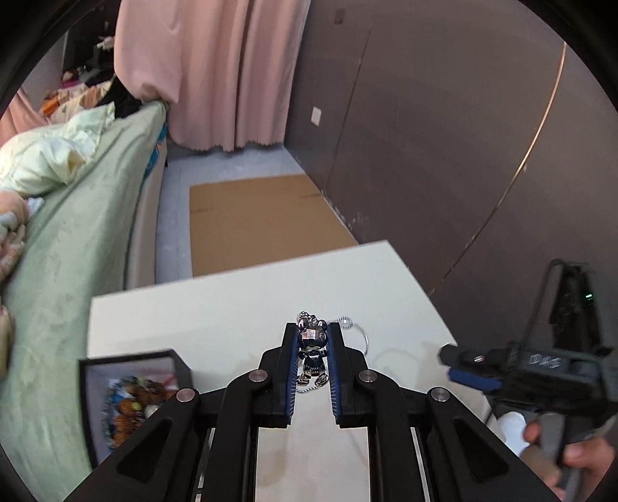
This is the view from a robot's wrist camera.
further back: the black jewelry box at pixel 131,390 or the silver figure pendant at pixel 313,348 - the black jewelry box
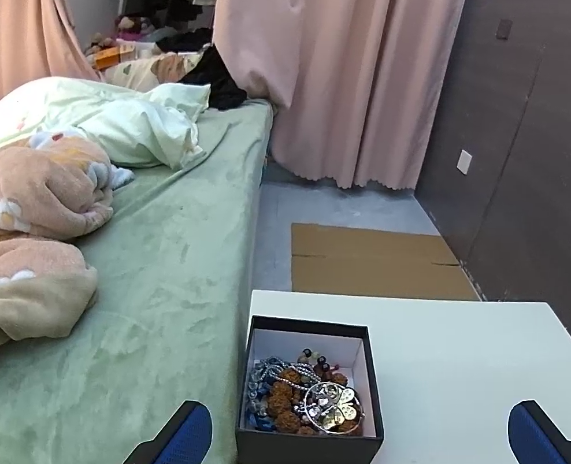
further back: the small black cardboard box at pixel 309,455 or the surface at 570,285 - the surface at 570,285
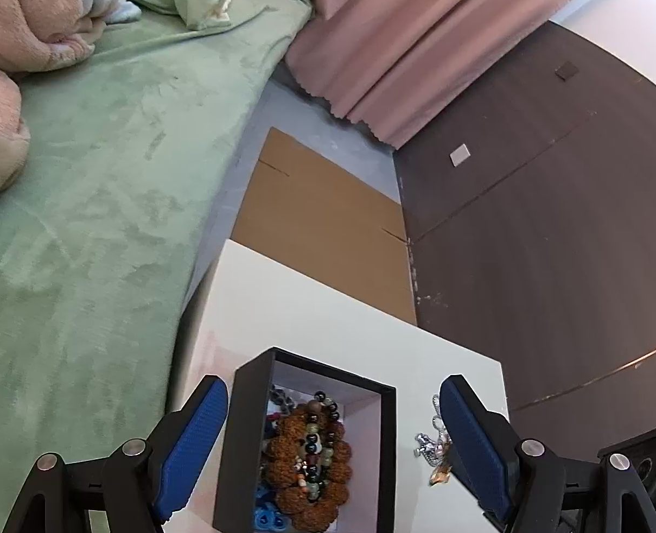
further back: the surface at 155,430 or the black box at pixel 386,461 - the black box at pixel 386,461
